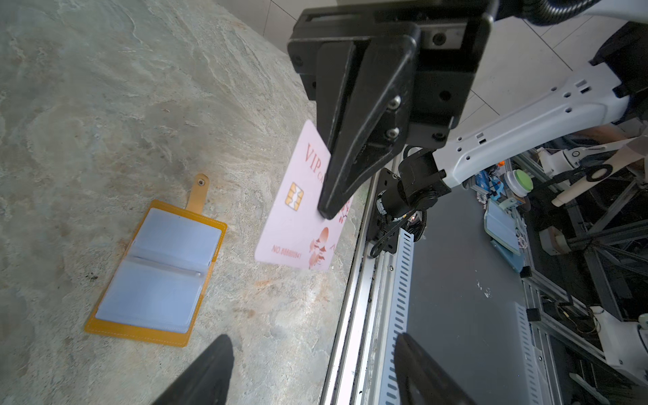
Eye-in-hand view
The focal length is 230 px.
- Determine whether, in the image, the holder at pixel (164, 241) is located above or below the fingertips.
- Above
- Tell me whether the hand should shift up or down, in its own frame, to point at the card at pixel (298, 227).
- Up
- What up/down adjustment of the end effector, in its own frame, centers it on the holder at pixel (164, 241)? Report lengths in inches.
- Down: 3.0 in
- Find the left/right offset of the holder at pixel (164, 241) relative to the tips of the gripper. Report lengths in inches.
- Left: 7.6 in
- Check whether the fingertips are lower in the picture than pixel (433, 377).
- No
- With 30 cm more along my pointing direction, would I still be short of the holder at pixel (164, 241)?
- No
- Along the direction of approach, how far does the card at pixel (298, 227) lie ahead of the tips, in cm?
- Approx. 2.9 cm
